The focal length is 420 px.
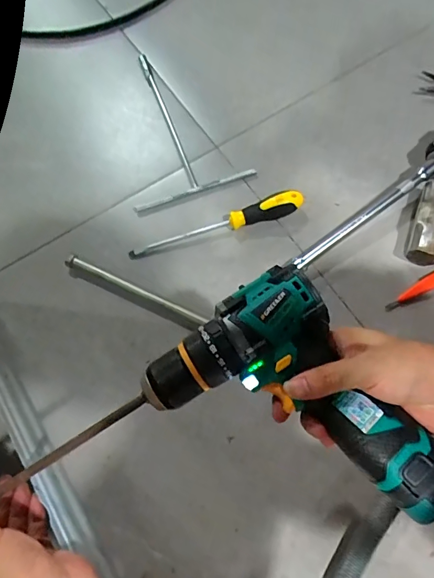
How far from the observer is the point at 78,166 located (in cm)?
65.9

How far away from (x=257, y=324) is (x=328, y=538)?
0.961 ft

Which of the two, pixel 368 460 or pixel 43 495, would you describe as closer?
pixel 368 460

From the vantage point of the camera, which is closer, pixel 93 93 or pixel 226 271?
pixel 226 271

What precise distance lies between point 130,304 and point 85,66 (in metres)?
0.46

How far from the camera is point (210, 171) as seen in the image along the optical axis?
0.63 meters

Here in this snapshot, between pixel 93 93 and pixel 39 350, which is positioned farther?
pixel 93 93

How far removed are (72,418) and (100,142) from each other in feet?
1.38

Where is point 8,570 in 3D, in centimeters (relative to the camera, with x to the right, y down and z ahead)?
(-13.3, 18.0, 27.0)

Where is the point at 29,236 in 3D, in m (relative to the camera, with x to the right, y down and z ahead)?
(-0.280, -0.078, 0.631)

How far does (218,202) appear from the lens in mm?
611

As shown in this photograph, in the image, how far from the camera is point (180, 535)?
1.530ft

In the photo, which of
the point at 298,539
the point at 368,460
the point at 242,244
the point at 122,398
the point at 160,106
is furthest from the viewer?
the point at 160,106

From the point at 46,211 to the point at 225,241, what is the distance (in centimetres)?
28.0

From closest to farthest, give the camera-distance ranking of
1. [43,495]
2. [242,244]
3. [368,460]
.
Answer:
[368,460]
[43,495]
[242,244]

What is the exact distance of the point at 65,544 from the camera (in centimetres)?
33.1

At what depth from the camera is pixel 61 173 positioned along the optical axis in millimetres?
654

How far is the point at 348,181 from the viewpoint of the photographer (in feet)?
2.00

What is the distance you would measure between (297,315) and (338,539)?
29.2cm

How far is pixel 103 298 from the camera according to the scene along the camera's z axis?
56.8 centimetres

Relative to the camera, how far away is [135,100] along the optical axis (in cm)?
68.8

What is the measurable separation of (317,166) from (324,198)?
5.1cm

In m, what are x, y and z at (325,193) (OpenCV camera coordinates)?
(0.157, -0.138, 0.611)
